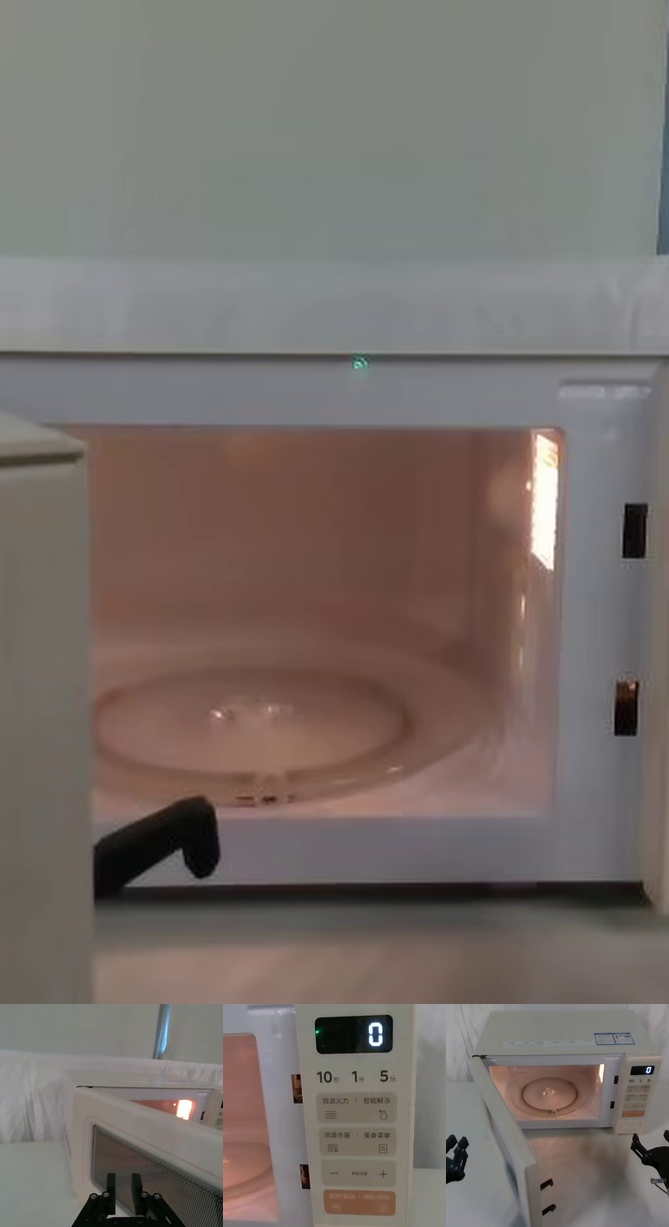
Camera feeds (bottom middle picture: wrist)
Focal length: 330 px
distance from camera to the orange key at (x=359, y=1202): 27.2 centimetres.
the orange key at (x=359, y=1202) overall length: 5.8 centimetres.
